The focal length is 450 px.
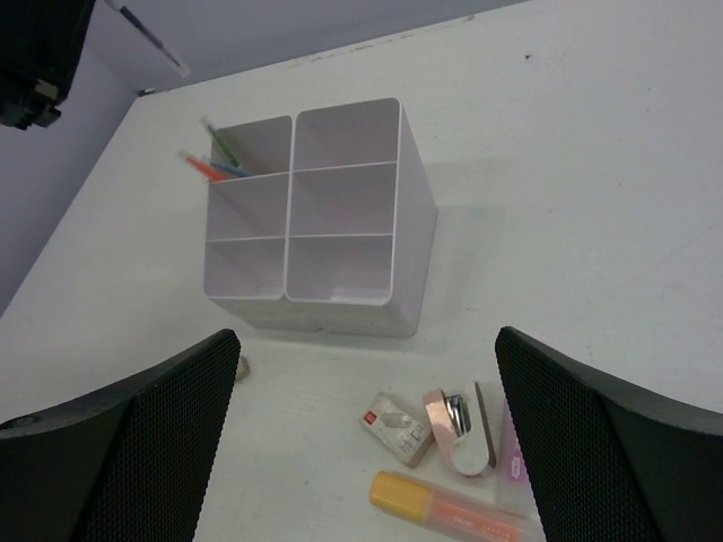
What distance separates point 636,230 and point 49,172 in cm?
88.4

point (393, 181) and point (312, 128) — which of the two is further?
point (312, 128)

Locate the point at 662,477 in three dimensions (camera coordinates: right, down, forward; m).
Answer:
(0.043, 0.030, 0.065)

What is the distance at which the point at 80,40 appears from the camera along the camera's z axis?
24.1 cm

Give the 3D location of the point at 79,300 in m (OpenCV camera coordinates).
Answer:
(-0.396, 0.031, 0.599)

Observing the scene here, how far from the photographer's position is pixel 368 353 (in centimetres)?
39.0

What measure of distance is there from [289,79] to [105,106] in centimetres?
43.2

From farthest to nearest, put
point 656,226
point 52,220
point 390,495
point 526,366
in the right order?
point 52,220, point 656,226, point 390,495, point 526,366

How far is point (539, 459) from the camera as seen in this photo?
113 mm

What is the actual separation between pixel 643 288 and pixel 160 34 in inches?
32.52

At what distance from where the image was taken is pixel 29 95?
8.88 inches

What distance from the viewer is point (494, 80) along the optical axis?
498 mm

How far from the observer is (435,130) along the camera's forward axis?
495mm

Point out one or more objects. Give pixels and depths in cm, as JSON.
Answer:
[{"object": "green pen", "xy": [225, 146], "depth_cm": 41.6}, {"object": "wrapped eraser", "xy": [395, 426], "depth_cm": 33.2}, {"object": "orange marker", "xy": [452, 512], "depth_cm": 29.1}]

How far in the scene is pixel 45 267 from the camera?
680 mm

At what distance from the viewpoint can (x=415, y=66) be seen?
56.7cm

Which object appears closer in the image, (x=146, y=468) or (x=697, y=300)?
(x=146, y=468)

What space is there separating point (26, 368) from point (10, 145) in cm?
38.5
